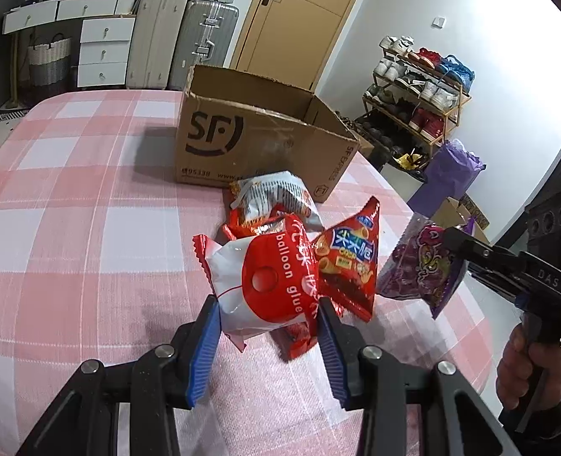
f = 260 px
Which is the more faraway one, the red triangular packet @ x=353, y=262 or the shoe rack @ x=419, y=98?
shoe rack

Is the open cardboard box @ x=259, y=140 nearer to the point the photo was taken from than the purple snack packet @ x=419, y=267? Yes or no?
no

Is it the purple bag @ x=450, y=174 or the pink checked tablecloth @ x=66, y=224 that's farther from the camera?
purple bag

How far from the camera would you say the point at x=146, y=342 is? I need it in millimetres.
171

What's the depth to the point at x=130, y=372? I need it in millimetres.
63

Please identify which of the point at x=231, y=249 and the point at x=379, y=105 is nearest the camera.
point at x=231, y=249

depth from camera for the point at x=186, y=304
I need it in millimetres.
210

